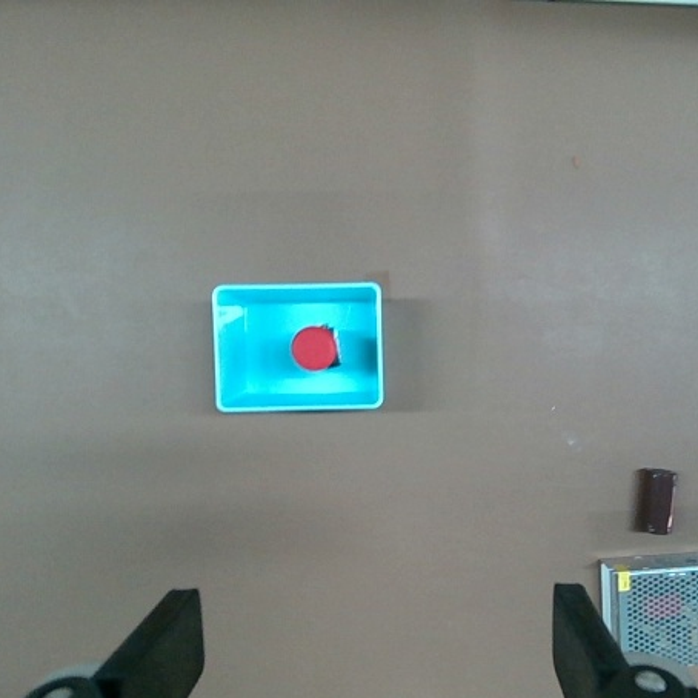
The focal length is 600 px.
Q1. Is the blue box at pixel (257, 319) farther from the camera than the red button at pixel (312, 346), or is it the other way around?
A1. blue box

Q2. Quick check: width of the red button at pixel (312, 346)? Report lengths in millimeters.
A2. 39

